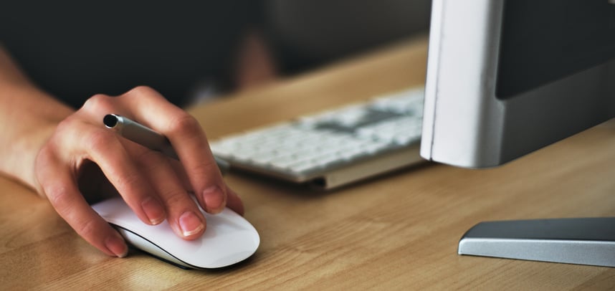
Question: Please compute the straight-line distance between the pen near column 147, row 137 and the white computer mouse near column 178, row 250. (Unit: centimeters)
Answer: 7.5 cm

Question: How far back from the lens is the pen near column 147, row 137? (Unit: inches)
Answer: 25.5 in

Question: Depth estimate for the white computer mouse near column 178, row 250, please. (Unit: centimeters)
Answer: 62.2 cm

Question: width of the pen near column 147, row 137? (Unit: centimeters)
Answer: 1.1 cm

